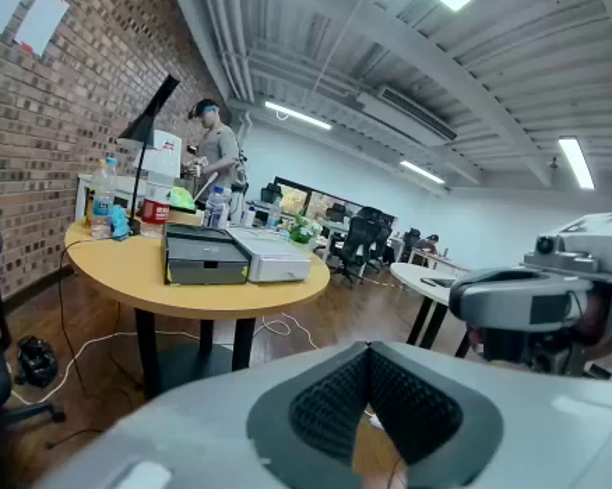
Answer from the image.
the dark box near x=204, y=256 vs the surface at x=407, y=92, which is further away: The surface at x=407, y=92.
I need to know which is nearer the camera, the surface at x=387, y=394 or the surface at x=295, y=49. The surface at x=387, y=394.
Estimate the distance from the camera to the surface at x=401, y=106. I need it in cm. Approximately 210 cm.
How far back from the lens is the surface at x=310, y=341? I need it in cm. Approximately 169 cm.
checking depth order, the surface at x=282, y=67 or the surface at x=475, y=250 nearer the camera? The surface at x=282, y=67.
